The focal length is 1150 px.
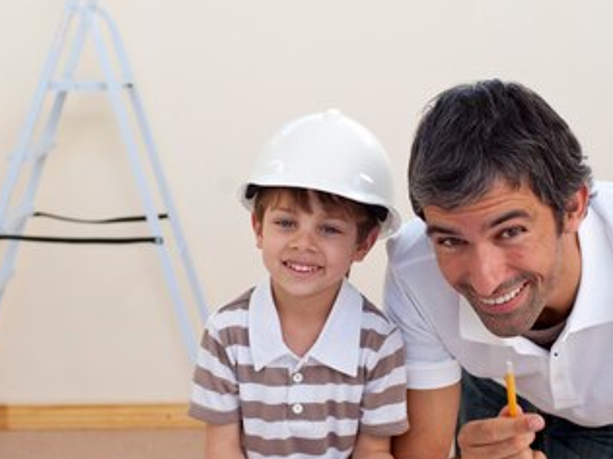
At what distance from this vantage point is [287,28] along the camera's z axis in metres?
3.91

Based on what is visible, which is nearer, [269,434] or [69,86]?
[269,434]

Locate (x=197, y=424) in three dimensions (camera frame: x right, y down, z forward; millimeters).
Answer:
(-385, 691, 4063)

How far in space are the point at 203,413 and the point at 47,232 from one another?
250 cm

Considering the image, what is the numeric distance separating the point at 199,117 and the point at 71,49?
0.48 meters

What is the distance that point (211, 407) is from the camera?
159 cm

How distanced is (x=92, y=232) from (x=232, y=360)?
8.02ft

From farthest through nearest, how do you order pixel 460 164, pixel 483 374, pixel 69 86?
pixel 69 86 → pixel 483 374 → pixel 460 164

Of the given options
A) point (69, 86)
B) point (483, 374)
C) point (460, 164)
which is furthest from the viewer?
point (69, 86)

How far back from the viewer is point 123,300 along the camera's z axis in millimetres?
4003

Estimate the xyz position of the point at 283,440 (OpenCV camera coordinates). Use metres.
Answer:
(-0.03, 0.29, 1.59)

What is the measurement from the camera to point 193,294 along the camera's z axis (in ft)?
12.8

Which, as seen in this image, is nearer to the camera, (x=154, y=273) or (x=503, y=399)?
(x=503, y=399)

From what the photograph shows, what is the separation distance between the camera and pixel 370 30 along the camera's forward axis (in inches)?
154

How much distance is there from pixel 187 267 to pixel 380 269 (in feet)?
2.28

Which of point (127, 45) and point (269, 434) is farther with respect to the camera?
point (127, 45)

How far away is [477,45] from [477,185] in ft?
8.61

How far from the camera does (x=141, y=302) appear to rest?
4.01 meters

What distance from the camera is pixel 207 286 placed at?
4.00m

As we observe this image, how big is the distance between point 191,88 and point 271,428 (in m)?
2.48

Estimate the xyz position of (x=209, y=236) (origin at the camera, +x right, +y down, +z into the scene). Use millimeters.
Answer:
(-335, 24, 3971)

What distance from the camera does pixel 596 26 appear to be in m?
3.92

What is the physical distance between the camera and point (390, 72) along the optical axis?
3925 millimetres
